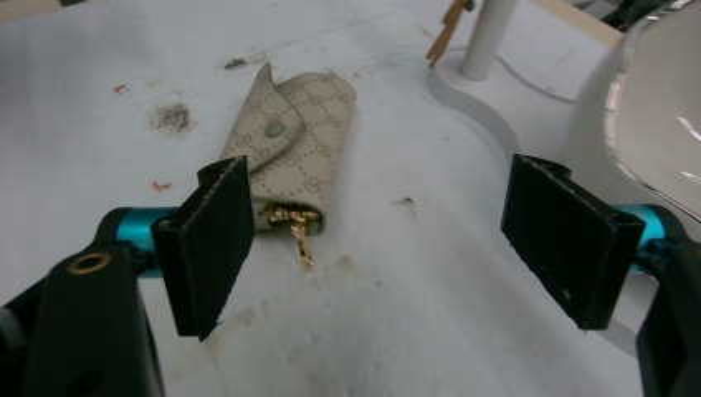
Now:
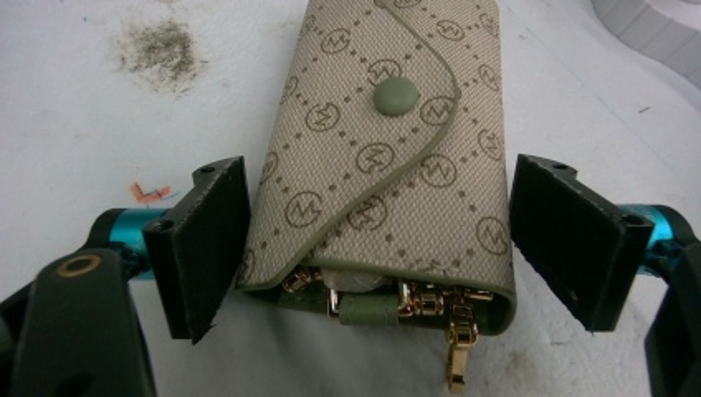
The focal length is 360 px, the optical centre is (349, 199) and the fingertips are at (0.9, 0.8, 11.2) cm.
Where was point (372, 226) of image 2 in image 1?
[257, 181]
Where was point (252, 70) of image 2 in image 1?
[221, 125]
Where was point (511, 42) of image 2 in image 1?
[373, 105]
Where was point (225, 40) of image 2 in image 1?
[208, 111]
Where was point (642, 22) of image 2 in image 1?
[448, 92]
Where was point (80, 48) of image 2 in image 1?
[129, 118]
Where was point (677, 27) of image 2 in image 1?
[462, 94]
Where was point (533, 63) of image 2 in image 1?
[384, 116]
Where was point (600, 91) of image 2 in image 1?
[422, 130]
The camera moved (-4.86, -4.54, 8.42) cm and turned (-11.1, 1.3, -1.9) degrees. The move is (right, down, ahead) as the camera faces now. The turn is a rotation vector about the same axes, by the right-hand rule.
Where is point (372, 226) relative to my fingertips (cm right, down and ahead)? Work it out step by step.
Match in image 1: (257, 181)
Lens distortion: small
Without the rotation = (257, 181) rotated by (11.1, -1.3, 1.9) degrees = (247, 106)
Shift in x = 247 - 372 = -125 px
Pixels from centre = 247 - 349 = -102 px
Depth = (focal length * move right - pixels from centre * move ahead) / shift = (360 * (-4.86) - (-102) * 8.42) / (-125) = (-1749.6 - (-858.84)) / (-125) = -890.76 / (-125) = 7.1 cm
Right of the camera = (x - centre x) * depth / focal length = (372 - 349) * 7.1 / 360 = 0.5 cm
Down from the camera = (y - centre y) * depth / focal length = (226 - 199) * 7.1 / 360 = 0.5 cm
Offset = (right, down, depth) - fingertips = (0.5, 0.5, 7.1) - (0.9, 0.8, 11.2) = (-0.4, -0.3, -4.1) cm
Between the fingers? maybe
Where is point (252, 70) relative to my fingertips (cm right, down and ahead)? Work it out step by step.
Match in image 1: (221, 125)
Lens distortion: small
Without the rotation = (221, 125) rotated by (11.1, -1.3, 1.9) degrees = (207, 42)
Shift in x = 207 - 252 = -45 px
Pixels from centre = 207 - 349 = -142 px
Depth = (focal length * move right - pixels from centre * move ahead) / shift = (360 * (-4.86) - (-142) * 8.42) / (-45) = (-1749.6 - (-1195.64)) / (-45) = -553.96 / (-45) = 12.3 cm
Right of the camera = (x - centre x) * depth / focal length = (252 - 349) * 12.3 / 360 = -3.3 cm
Down from the camera = (y - centre y) * depth / focal length = (70 - 199) * 12.3 / 360 = -4.4 cm
Offset = (right, down, depth) - fingertips = (-3.3, -4.4, 12.3) - (0.9, 0.8, 11.2) = (-4.2, -5.2, 1.1) cm
Between the fingers? no
